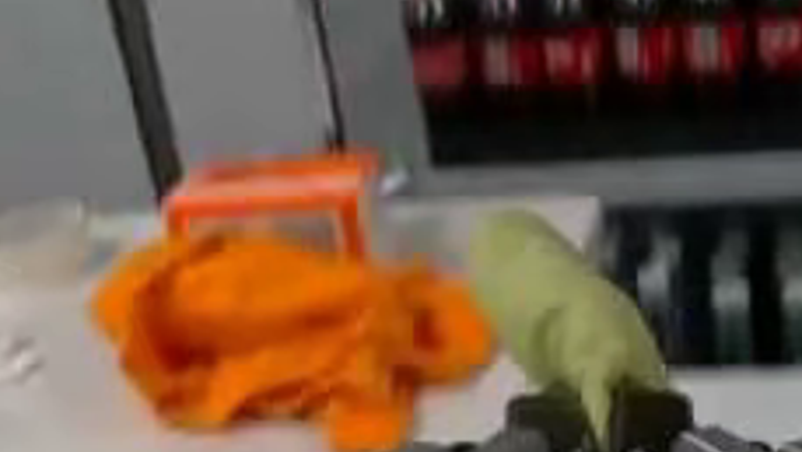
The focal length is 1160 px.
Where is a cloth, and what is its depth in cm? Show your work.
Location: (257, 324)
Edge pixels: (91, 308), (472, 370)
Size in pixels = √((472 - 91)² + (370 - 308)²) = 386 px
Physical size ≈ 25.0 cm
Depth = focal length · physical size / size in pixels = 1160 · 25.0 / 386 = 75.1 cm
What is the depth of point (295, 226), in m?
0.818
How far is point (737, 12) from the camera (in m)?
1.119
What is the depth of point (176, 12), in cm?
186.6
